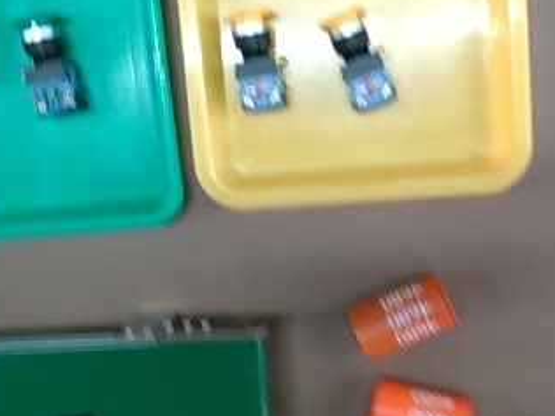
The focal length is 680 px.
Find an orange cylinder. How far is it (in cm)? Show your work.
Pixel: (410, 313)
Opposite edges: (355, 336), (447, 298)
Apparent size = √((447 - 355)² + (336 - 298)²) = 100 px
True size ≈ 8.0 cm
Depth = focal length · true size / apparent size = 680 · 8.0 / 100 = 54.4 cm
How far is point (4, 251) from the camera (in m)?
0.578
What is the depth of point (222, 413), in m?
0.523
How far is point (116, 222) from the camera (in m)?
0.553
